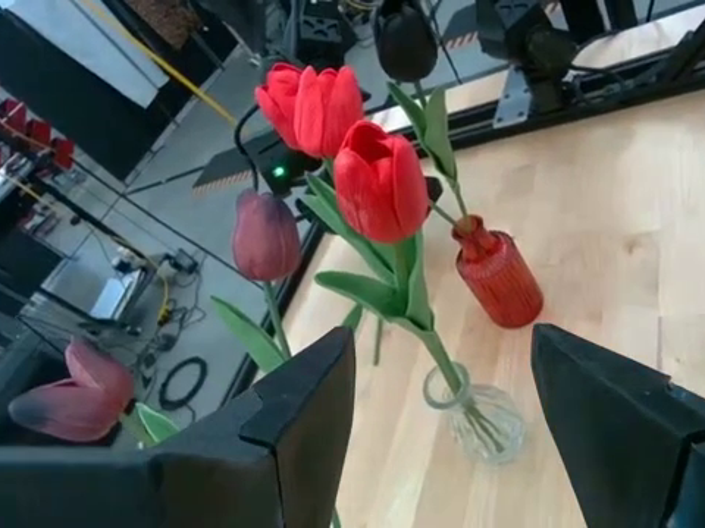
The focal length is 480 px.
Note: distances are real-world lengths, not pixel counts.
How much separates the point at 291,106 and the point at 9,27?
5.839 meters

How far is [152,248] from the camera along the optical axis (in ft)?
11.121

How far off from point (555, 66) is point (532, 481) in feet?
1.566

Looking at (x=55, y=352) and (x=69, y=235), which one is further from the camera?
(x=69, y=235)

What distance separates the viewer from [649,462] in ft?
0.198

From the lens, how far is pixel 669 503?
0.056 meters

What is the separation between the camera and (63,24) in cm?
498.8

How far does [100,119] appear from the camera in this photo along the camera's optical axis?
5.278 meters

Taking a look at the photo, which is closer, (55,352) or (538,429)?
(538,429)

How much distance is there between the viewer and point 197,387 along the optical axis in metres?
2.322

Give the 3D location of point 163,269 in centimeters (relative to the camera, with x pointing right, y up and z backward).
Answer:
(-127.1, -3.5, -335.4)

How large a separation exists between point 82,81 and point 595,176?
5793 millimetres

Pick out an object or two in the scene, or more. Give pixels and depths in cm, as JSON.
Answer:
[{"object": "vases", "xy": [492, 427], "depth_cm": 37.1}]

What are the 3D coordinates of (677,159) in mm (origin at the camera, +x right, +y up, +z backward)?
(344, 112, -472)

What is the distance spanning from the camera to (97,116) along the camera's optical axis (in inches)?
206.86

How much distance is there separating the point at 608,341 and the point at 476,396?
13.8cm

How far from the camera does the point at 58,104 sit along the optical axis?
500.4cm

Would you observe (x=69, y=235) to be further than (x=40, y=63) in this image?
No
